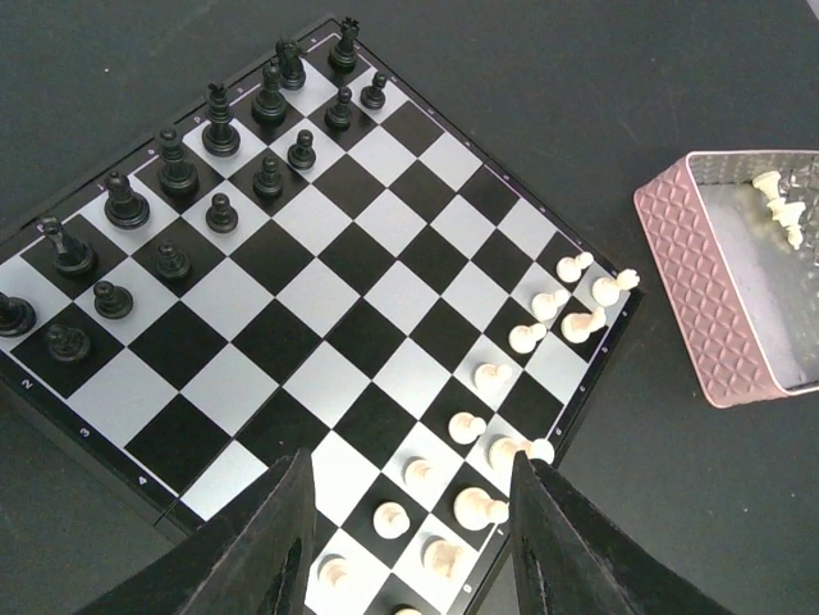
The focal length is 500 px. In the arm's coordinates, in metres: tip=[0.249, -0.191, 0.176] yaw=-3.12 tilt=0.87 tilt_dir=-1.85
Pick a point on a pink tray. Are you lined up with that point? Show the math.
Pink tray: pixel (765, 304)
Spot straight below the gripper: (310, 496)
Offset right in the picture ~ 0.340 m
Offset up in the picture ~ 0.142 m
Picture right, in the arm's axes = (cos(yaw), sin(yaw)) = (cos(-3.12), sin(-3.12)) = (-1.000, -0.022)
Picture up, in the arm's axes = (-sin(yaw), cos(yaw)) = (0.022, -1.000)
Move = offset right * picture right + offset up * picture up = 0.340 * (-1.000, -0.022) + 0.142 * (0.022, -1.000) = (-0.337, -0.149) m
New position = tip + move = (0.249, -0.191) + (-0.337, -0.149) = (-0.088, -0.340) m
Length of the move = sqrt((-0.337)**2 + (-0.149)**2) = 0.368 m
Lined up (within 0.02 m)? 0.368 >= 0.02, so no
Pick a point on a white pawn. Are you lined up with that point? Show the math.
White pawn: pixel (525, 338)
Spot straight below the gripper: (310, 496)
Offset right in the picture ~ 0.112 m
Offset up in the picture ~ 0.085 m
Picture right, in the arm's axes = (cos(yaw), sin(yaw)) = (cos(-3.12), sin(-3.12)) = (-1.000, -0.022)
Picture up, in the arm's axes = (-sin(yaw), cos(yaw)) = (0.022, -1.000)
Move = offset right * picture right + offset up * picture up = 0.112 * (-1.000, -0.022) + 0.085 * (0.022, -1.000) = (-0.110, -0.087) m
New position = tip + move = (0.249, -0.191) + (-0.110, -0.087) = (0.139, -0.278) m
Length of the move = sqrt((-0.110)**2 + (-0.087)**2) = 0.140 m
Lined up (within 0.02 m)? 0.140 >= 0.02, so no
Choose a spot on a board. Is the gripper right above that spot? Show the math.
Board: pixel (330, 327)
Spot straight below the gripper: (310, 496)
Offset right in the picture ~ 0.004 m
Offset up in the picture ~ 0.081 m
Picture right, in the arm's axes = (cos(yaw), sin(yaw)) = (cos(-3.12), sin(-3.12)) = (-1.000, -0.022)
Picture up, in the arm's axes = (-sin(yaw), cos(yaw)) = (0.022, -1.000)
Move = offset right * picture right + offset up * picture up = 0.004 * (-1.000, -0.022) + 0.081 * (0.022, -1.000) = (-0.002, -0.081) m
New position = tip + move = (0.249, -0.191) + (-0.002, -0.081) = (0.247, -0.272) m
Length of the move = sqrt((-0.002)**2 + (-0.081)**2) = 0.081 m
Lined up (within 0.02 m)? 0.081 >= 0.02, so no
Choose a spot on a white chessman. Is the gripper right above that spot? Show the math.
White chessman: pixel (607, 288)
Spot straight below the gripper: (310, 496)
Offset right in the picture ~ 0.173 m
Offset up in the picture ~ 0.122 m
Picture right, in the arm's axes = (cos(yaw), sin(yaw)) = (cos(-3.12), sin(-3.12)) = (-1.000, -0.022)
Picture up, in the arm's axes = (-sin(yaw), cos(yaw)) = (0.022, -1.000)
Move = offset right * picture right + offset up * picture up = 0.173 * (-1.000, -0.022) + 0.122 * (0.022, -1.000) = (-0.170, -0.126) m
New position = tip + move = (0.249, -0.191) + (-0.170, -0.126) = (0.079, -0.317) m
Length of the move = sqrt((-0.170)**2 + (-0.126)**2) = 0.212 m
Lined up (within 0.02 m)? 0.212 >= 0.02, so no
